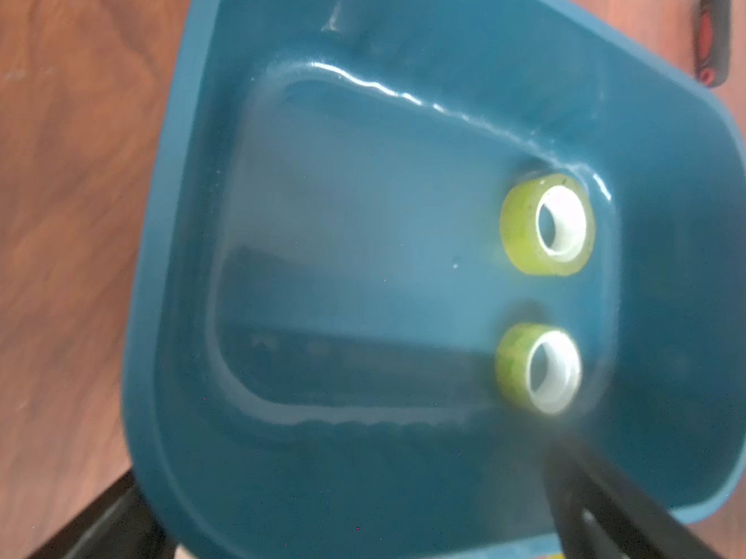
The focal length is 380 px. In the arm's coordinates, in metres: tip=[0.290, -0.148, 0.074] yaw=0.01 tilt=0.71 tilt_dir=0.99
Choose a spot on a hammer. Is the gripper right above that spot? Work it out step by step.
Hammer: pixel (713, 70)
Where the gripper would land: (306, 382)
Gap right in the picture ~ 0.298 m
Gap up in the picture ~ 0.179 m
Picture right, in the arm's axes = (cos(yaw), sin(yaw)) = (cos(0.01), sin(0.01)) = (1.000, 0.010)
Picture up, in the arm's axes = (-sin(yaw), cos(yaw)) = (-0.010, 1.000)
Move = gap right * picture right + gap up * picture up = 0.298 * (1.000, 0.010) + 0.179 * (-0.010, 1.000) = (0.296, 0.182) m
Target = tip + move = (0.290, -0.148) + (0.296, 0.182) = (0.586, 0.034) m
Distance to move = sqrt(0.296**2 + 0.182**2) = 0.347 m
Lined up (within 0.02 m)? 0.347 >= 0.02, so no
